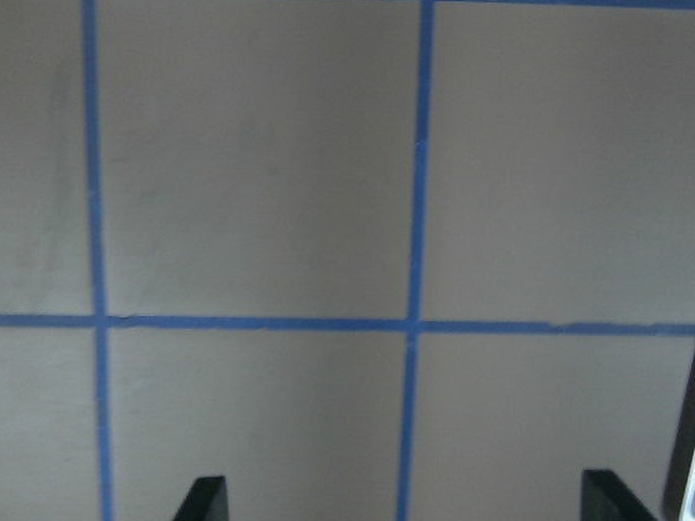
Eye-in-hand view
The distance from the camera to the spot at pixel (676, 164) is 0.42m.
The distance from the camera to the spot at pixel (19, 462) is 0.46m.
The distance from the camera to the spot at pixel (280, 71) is 0.41m.
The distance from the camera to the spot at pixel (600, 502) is 0.13m.
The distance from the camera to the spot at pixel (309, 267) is 0.44m.
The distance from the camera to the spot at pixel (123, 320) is 0.44m.
